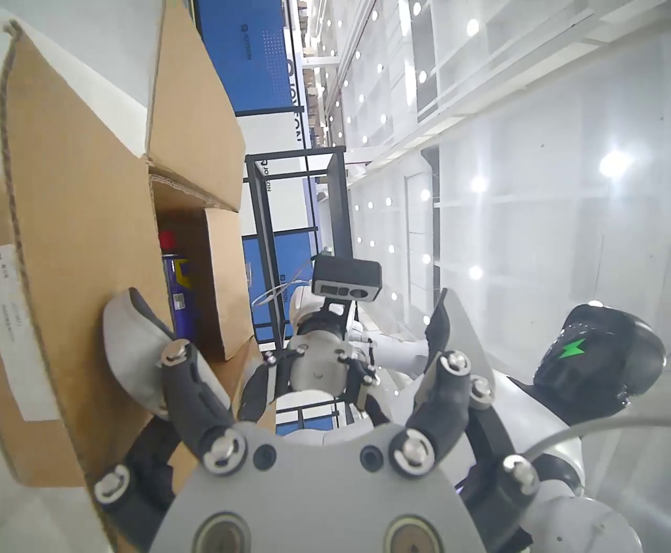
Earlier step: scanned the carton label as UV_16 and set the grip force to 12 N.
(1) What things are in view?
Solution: An open cardboard box, a can, robot grippers, a robot with a black head, a dark metal frame, blue and white panels and ceiling lights.
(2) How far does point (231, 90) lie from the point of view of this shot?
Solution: 9 feet
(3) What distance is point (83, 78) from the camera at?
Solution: 1 foot
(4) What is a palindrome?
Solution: A palindrome is a word or phrase that reads the same forwards and backwards.
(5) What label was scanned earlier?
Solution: UV_16
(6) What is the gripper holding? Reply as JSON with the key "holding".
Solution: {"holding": null}
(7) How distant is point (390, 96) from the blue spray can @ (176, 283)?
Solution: 20 feet
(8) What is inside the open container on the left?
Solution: A blue and yellow can with a red top
